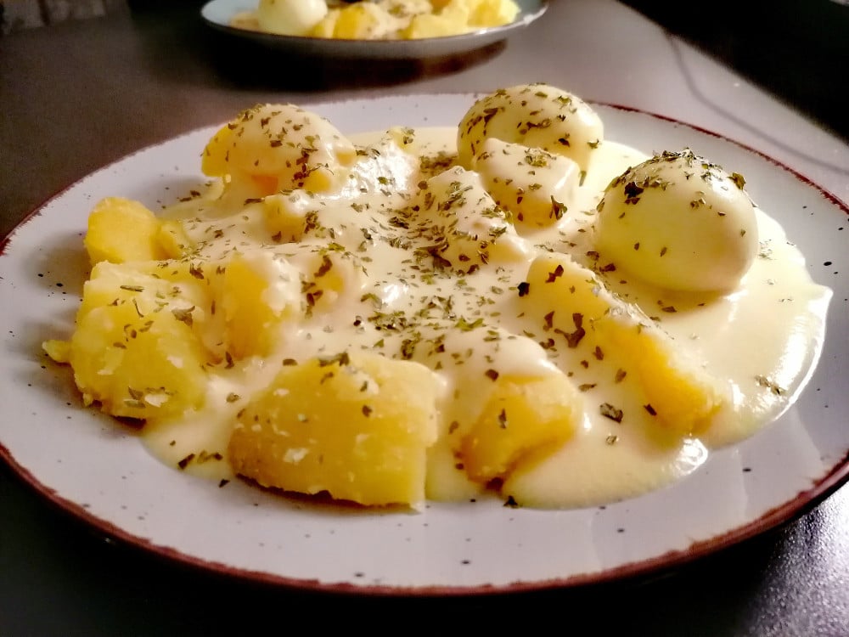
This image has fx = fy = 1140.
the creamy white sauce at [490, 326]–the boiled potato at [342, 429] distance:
6.5 centimeters.
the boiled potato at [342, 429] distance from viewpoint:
30.2 centimeters.
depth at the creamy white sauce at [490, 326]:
34.4 centimeters.
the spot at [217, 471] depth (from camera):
31.3 centimeters.
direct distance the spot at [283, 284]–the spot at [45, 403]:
7.7 centimeters.
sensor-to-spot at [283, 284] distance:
34.7 centimeters.
